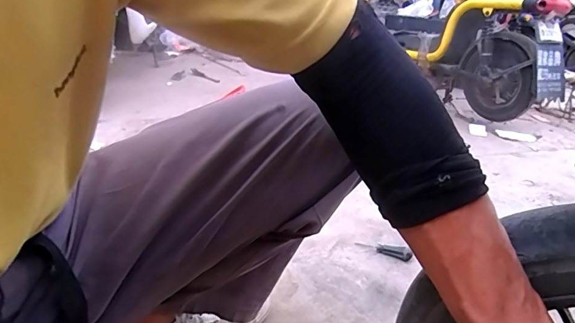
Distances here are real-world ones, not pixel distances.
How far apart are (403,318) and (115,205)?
301 mm

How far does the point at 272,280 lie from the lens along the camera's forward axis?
22.08 inches

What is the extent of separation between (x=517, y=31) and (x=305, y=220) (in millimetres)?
1664

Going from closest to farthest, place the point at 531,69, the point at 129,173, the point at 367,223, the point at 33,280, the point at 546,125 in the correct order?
the point at 33,280, the point at 129,173, the point at 367,223, the point at 531,69, the point at 546,125

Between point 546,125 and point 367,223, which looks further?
point 546,125

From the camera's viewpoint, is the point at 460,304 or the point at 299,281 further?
the point at 299,281

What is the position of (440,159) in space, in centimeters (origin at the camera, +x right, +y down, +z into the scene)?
(10.9, -0.1, 27.5)

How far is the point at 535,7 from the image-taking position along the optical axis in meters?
1.433

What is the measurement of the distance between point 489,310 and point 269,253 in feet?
0.800

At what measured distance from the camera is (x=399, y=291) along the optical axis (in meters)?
0.742

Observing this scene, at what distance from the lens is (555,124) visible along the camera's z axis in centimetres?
192.0

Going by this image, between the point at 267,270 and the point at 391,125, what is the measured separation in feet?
1.081

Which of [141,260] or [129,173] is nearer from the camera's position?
[141,260]

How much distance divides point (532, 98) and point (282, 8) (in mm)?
1649

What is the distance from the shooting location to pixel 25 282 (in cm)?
36.6

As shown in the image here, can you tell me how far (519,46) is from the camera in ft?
5.253

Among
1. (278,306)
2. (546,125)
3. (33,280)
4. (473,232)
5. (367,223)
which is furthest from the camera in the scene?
(546,125)

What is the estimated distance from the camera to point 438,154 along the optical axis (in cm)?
27.6

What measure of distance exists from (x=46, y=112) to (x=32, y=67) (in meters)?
0.034

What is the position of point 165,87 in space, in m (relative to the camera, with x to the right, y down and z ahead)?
(-0.599, -0.376, 2.126)

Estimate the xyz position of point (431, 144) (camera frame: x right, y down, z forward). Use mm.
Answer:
(104, -12, 279)

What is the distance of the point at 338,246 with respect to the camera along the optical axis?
0.866 meters

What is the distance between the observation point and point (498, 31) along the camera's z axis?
166.9 cm
